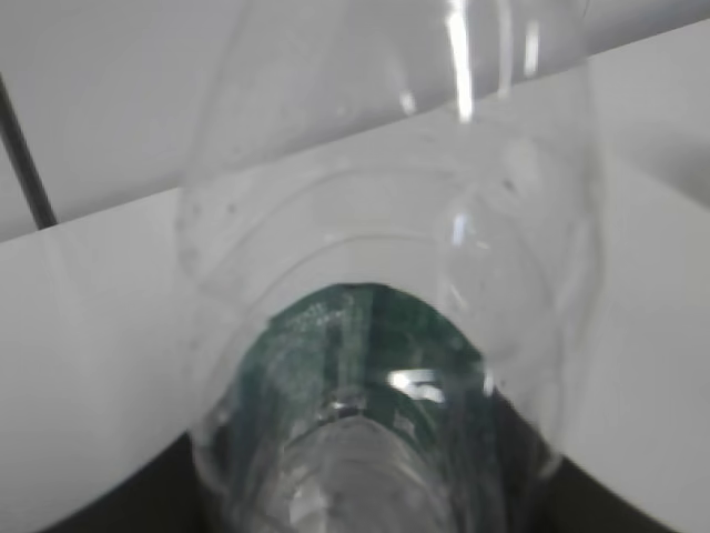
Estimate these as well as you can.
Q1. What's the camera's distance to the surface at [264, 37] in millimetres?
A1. 274 millimeters.

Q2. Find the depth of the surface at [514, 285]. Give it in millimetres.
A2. 248 millimeters.

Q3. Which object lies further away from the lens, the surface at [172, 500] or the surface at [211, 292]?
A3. The surface at [211, 292].

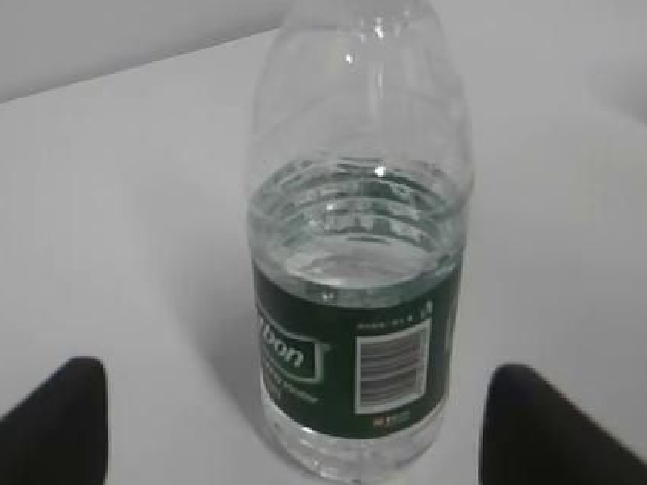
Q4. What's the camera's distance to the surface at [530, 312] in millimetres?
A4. 296 millimeters.

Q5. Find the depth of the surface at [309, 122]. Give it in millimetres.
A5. 186 millimeters.

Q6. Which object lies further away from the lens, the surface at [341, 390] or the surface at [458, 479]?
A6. The surface at [458, 479].

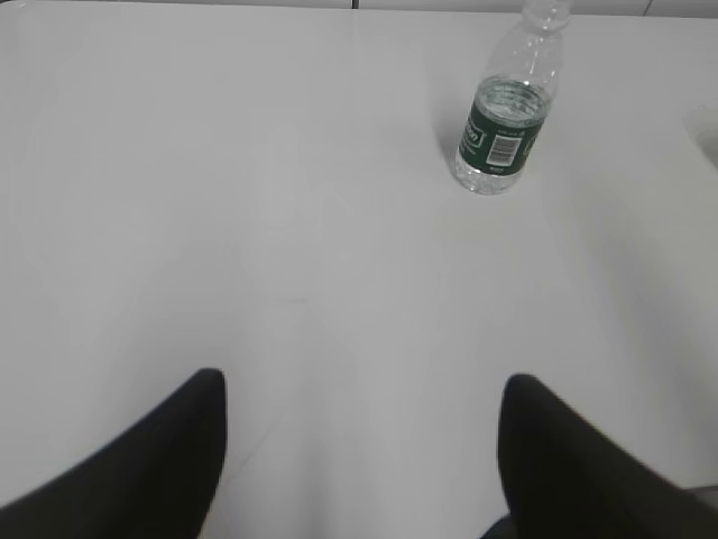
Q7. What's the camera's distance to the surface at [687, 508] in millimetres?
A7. 73 millimeters.

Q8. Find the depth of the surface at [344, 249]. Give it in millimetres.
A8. 434 millimeters.

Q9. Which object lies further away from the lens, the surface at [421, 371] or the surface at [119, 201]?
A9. The surface at [119, 201].

